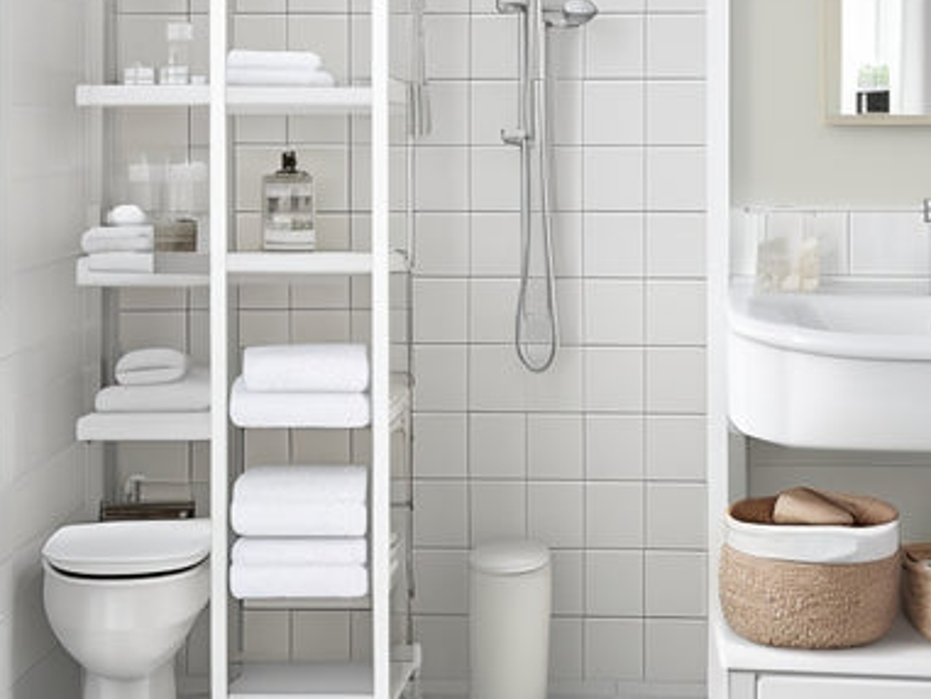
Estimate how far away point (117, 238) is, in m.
3.303
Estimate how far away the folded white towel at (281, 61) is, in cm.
315.4
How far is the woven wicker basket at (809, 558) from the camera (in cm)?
260.4
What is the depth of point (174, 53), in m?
3.356
